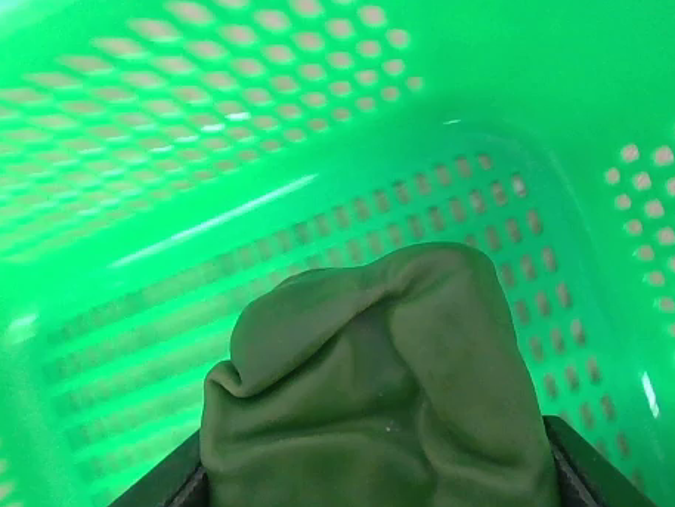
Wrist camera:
**What's the range from the camera to the spot at pixel 297,268? No need to be exact. Don't use digits.**
eighteen centimetres

**Please tell me the depth of the spot at pixel 367,354 as seen from the camera. No need to be exact. Don't use digits.**
nine centimetres

**More than 5 centimetres between the camera and the point at 377,388?**
yes

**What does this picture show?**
It shows a dark green cloth-like item in front of the inside of a bright green plastic basket.

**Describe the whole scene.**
A folded or bunched dark green piece of fabric is held at the bottom of the view, with dark gripper parts on either side of it. Behind it is a bright green plastic basket with rows of holes in its base and sides.

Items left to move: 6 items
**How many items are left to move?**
6 items

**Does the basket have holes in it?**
Yes, it has many small holes.

**Checking: how far is the spot at pixel 161,401 from my camera right now? No need to be exact. Don't use digits.**
nineteen centimetres

